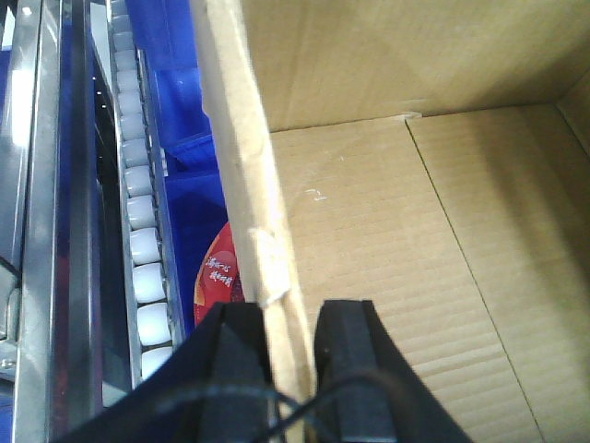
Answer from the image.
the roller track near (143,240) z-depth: 43.1cm.
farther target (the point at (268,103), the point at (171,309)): The point at (171,309).
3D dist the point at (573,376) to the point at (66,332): 37.5cm.
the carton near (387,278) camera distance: 31.2cm.
